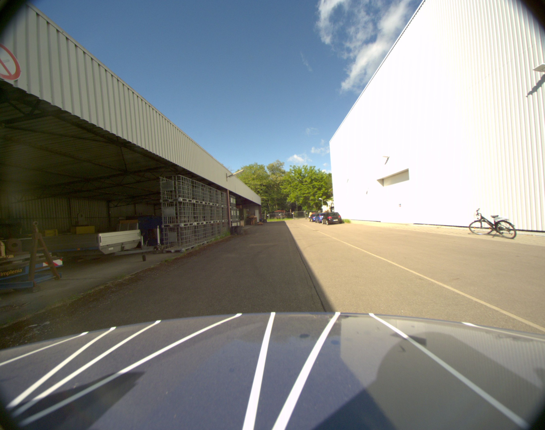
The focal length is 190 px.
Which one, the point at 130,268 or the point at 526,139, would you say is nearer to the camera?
the point at 130,268

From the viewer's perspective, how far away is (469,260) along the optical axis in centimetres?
567

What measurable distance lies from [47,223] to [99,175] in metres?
7.88

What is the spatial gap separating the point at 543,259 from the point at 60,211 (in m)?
27.8

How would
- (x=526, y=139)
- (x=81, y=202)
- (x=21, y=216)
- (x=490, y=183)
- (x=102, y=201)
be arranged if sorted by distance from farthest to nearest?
(x=102, y=201)
(x=81, y=202)
(x=21, y=216)
(x=490, y=183)
(x=526, y=139)

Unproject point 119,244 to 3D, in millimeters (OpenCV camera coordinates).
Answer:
(-5630, 986, 7014)

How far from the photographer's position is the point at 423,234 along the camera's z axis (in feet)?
34.8

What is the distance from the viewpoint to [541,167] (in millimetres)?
7222

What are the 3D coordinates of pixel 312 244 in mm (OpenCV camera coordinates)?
(2079, 1487, 10252)

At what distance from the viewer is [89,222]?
18.6 m

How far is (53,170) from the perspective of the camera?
35.0ft

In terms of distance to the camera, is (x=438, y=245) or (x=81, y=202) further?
(x=81, y=202)

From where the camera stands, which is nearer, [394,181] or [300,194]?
[394,181]

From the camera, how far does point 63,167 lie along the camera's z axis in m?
10.5

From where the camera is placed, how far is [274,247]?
9.87 metres

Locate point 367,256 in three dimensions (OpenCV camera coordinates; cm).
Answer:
(353, 147, 723)

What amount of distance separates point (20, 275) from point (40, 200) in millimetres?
14324

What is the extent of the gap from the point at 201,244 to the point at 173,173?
697 cm

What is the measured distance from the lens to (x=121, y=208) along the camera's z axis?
73.9ft

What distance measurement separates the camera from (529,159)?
24.7 feet

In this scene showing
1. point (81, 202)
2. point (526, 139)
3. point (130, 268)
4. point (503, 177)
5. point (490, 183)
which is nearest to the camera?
point (130, 268)

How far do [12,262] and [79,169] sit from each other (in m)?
9.68

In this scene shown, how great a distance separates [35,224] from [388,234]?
2530 centimetres
